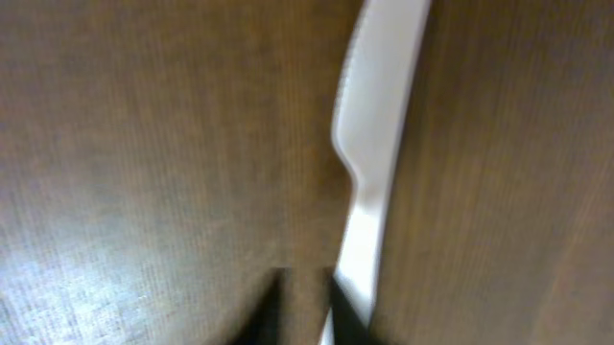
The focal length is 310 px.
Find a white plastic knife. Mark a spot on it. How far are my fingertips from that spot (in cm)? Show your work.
Where the fingertips would meet: pixel (304, 283), depth ~ 9.5 cm
White plastic knife: pixel (385, 47), depth ~ 10.1 cm
Ahead = object depth - fingertip depth = 10.1 - 9.5 = 0.6 cm
Right of the fingertips ~ 2.6 cm
Down from the fingertips ~ -7.5 cm
Straight-line distance = sqrt(ahead**2 + right**2 + down**2) = sqrt(0.6**2 + 2.6**2 + (-7.5)**2) = 8.0 cm
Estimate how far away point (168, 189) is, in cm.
10.7
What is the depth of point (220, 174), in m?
0.108
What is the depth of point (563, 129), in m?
0.123
